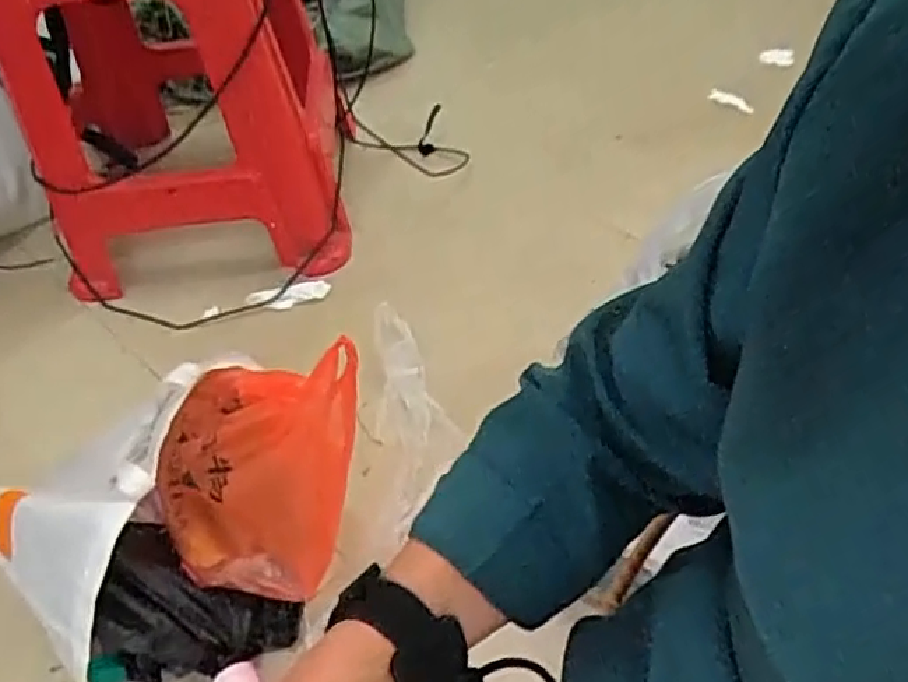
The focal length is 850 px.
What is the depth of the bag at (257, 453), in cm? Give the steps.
Opposite edges: (262, 368), (262, 596)
Real size ≈ 20.5 cm
Size in the image = 596 − 368 = 228 px
Depth = focal length × real size ÷ size in the image = 850 × 20.5 ÷ 228 = 76.4 cm
